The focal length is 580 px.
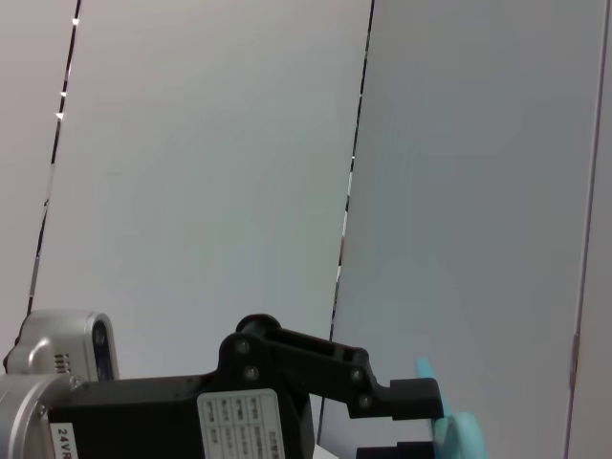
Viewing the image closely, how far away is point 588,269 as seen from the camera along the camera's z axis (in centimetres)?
51.3

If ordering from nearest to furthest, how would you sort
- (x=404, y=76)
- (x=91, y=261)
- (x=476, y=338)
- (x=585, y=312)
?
(x=585, y=312) < (x=476, y=338) < (x=91, y=261) < (x=404, y=76)

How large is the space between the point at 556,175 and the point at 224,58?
1.465 ft

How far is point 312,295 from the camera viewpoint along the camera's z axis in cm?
83.8

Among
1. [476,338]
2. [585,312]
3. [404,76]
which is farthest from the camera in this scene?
[404,76]

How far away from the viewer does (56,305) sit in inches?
27.07

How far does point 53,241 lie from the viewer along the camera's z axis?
68.3cm

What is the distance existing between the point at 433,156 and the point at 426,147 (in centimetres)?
2.1

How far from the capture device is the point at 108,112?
0.705 m

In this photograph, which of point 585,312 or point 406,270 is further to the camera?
point 406,270

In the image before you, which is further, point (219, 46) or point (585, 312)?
point (219, 46)

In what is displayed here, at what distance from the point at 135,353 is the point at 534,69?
567mm

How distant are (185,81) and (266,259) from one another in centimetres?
25.8

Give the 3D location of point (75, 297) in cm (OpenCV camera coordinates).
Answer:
(-28.3, 8.0, 69.6)

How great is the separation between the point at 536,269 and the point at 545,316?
46 mm

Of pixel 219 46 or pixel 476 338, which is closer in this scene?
pixel 476 338

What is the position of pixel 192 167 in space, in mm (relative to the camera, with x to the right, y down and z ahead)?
(-156, -82, 753)

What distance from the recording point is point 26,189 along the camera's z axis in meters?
0.666

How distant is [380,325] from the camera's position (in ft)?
2.495

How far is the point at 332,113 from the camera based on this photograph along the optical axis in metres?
0.855

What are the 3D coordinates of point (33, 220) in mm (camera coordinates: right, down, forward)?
(-320, -12, 671)

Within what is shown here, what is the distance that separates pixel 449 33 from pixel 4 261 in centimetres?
59.3

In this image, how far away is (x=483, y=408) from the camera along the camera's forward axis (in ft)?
1.939
